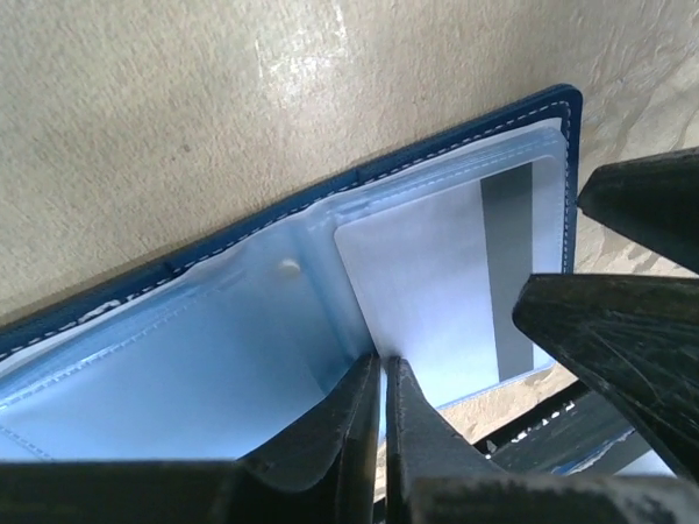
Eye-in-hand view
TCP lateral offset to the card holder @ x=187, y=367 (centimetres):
4.4 left
